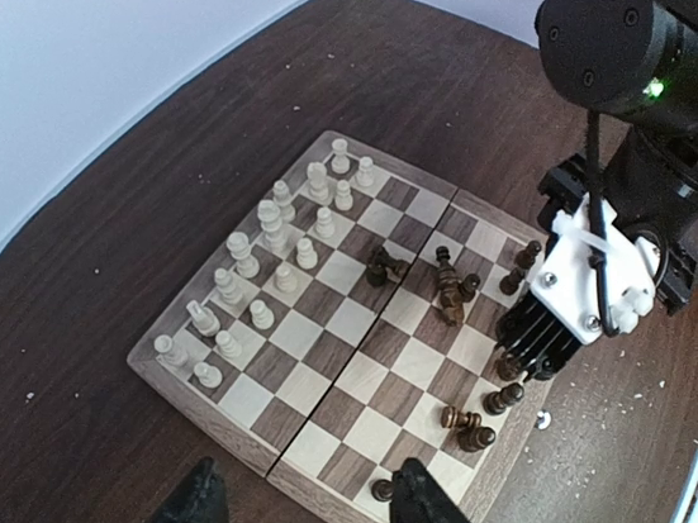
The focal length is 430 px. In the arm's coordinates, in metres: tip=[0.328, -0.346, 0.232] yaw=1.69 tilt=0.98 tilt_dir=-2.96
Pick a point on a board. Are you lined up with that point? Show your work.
Board: at (336, 391)
Spot straight below the gripper: (333, 488)
Error right in the picture ≈ 0.002 m
Error up in the picture ≈ 0.068 m
Picture right, in the arm's axes = (cos(yaw), sin(yaw)) = (cos(1.69), sin(1.69)) = (-0.119, 0.993)
Picture up, in the arm's axes = (-sin(yaw), cos(yaw)) = (-0.993, -0.119)
Move = error right · picture right + error up · picture up = 0.002 · (-0.119, 0.993) + 0.068 · (-0.993, -0.119) = (-0.068, -0.006) m
Target = tip + move = (0.328, -0.346) + (-0.068, -0.006) = (0.260, -0.352) m
Distance to move = √((-0.068)² + (-0.006)²) = 0.068 m
Lined up (within 0.02 m)? 0.068 ≥ 0.02, so no
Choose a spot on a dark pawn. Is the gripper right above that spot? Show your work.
Dark pawn: at (474, 438)
Spot straight below the gripper: (333, 488)
Error right in the picture ≈ 0.093 m
Error up in the picture ≈ 0.026 m
Picture right, in the arm's axes = (cos(yaw), sin(yaw)) = (cos(1.69), sin(1.69)) = (-0.119, 0.993)
Picture up, in the arm's axes = (-sin(yaw), cos(yaw)) = (-0.993, -0.119)
Move = error right · picture right + error up · picture up = 0.093 · (-0.119, 0.993) + 0.026 · (-0.993, -0.119) = (-0.037, 0.089) m
Target = tip + move = (0.328, -0.346) + (-0.037, 0.089) = (0.291, -0.257) m
Distance to move = √((-0.037)² + 0.089²) = 0.096 m
Lined up (within 0.02 m)? 0.096 ≥ 0.02, so no
